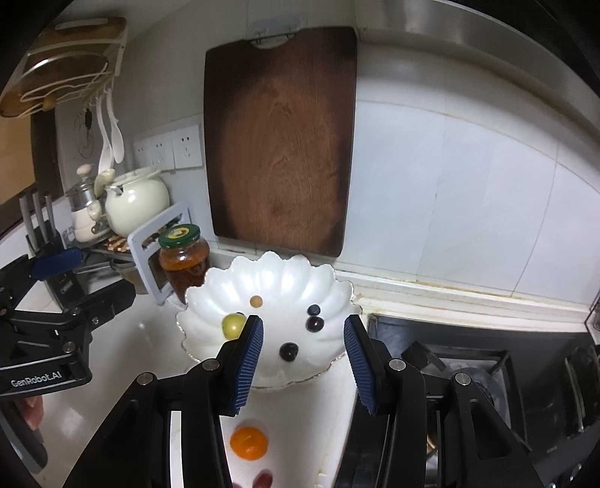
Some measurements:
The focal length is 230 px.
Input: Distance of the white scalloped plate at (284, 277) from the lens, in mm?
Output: 458 mm.
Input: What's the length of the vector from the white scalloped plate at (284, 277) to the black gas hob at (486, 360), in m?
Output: 0.401 m.
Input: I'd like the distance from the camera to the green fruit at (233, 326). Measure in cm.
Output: 32.4 cm.
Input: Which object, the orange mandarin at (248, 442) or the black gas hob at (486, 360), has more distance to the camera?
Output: The black gas hob.
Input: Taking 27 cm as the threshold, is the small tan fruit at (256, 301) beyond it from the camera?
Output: Yes.
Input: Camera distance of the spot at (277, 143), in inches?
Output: 13.2 in.
